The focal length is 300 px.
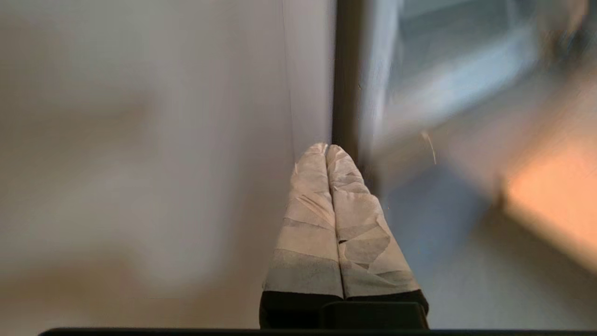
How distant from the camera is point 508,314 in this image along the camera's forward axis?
0.994m

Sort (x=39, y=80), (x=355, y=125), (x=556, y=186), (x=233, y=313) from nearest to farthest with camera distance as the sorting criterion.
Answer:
(x=39, y=80)
(x=355, y=125)
(x=233, y=313)
(x=556, y=186)

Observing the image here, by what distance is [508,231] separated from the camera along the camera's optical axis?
1.191 meters

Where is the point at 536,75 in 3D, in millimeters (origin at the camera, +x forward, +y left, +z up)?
(613, -482, 193)

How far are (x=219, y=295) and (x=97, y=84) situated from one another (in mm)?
375

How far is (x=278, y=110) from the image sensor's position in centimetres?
34.8

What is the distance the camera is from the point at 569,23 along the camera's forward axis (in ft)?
1.974

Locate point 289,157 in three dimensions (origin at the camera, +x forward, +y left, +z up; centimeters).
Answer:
(40.6, 1.1, 1.9)

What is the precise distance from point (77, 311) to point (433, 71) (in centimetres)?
59.5

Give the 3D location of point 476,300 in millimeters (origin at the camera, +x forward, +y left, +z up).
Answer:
(1032, -610, -444)

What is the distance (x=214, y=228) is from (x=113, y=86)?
0.216 metres

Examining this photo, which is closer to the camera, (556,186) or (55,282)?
(55,282)

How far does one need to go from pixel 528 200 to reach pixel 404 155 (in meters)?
1.138

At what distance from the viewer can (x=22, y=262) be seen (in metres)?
0.271

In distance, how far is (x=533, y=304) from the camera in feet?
3.307

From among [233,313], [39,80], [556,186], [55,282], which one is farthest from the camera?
[556,186]

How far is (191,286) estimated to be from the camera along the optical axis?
0.435m

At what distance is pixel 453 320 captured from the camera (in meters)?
1.003

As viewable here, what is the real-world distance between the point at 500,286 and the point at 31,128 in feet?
4.281

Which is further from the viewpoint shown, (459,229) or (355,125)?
(459,229)

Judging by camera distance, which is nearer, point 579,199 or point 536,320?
point 536,320

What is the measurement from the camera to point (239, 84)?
30.0cm

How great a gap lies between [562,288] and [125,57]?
1.396m
